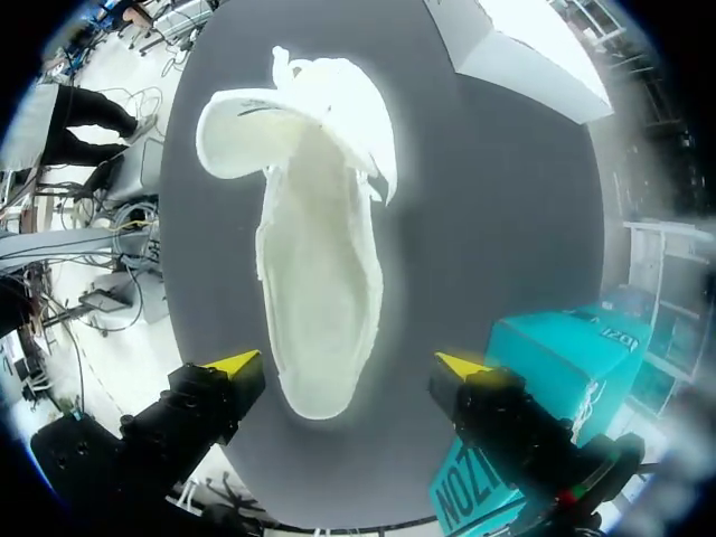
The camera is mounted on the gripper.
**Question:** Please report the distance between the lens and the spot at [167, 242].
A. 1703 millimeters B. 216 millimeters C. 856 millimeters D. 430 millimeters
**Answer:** B

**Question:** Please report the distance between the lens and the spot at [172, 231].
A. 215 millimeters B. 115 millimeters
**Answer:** A

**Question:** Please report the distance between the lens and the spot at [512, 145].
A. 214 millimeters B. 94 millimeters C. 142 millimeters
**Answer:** A

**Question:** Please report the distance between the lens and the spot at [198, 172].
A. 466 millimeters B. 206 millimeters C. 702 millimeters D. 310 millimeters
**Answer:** B

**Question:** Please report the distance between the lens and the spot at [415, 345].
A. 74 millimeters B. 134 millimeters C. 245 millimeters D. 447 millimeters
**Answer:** C

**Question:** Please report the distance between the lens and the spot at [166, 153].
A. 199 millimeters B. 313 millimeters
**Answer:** A

